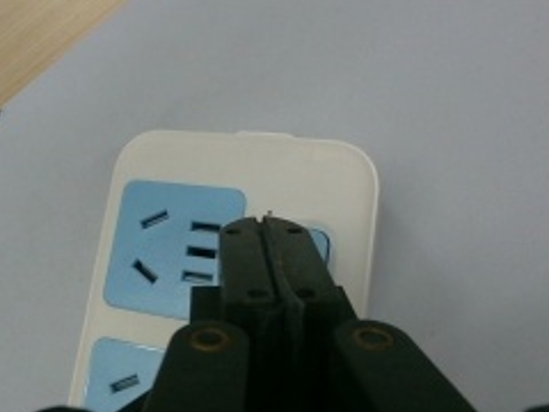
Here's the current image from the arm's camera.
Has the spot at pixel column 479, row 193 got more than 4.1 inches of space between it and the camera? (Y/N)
Y
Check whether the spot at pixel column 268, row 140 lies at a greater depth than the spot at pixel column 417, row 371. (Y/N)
Y
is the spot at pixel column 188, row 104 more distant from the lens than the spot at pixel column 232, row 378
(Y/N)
Y
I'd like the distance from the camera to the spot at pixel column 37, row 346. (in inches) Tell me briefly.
Around 6.2 inches.
